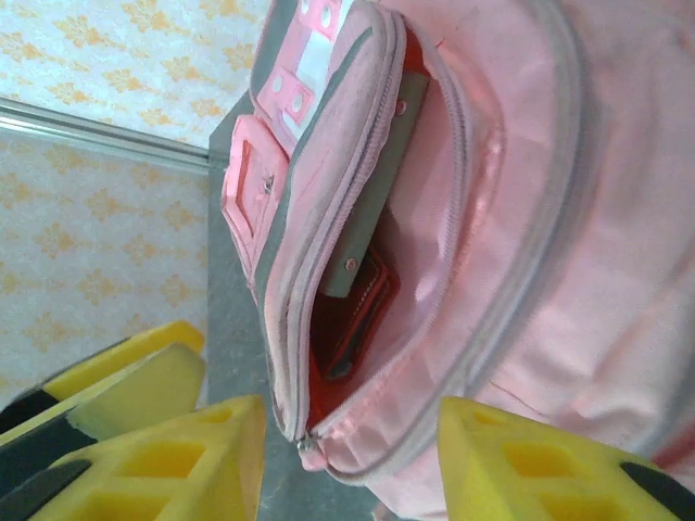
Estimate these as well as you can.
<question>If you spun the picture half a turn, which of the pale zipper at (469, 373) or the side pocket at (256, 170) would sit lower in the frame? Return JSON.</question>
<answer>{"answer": "the side pocket"}</answer>
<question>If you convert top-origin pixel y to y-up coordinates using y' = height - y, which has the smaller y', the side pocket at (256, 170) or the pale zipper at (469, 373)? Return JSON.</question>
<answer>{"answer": "the pale zipper"}</answer>
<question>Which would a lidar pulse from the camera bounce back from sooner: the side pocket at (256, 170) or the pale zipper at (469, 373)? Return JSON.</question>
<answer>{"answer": "the pale zipper"}</answer>
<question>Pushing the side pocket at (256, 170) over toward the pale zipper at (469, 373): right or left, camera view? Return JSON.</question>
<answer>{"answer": "right"}</answer>
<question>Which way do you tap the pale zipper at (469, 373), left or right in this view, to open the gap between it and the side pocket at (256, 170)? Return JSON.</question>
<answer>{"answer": "right"}</answer>
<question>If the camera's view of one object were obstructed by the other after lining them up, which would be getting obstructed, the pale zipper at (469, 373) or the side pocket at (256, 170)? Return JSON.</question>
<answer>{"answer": "the side pocket"}</answer>
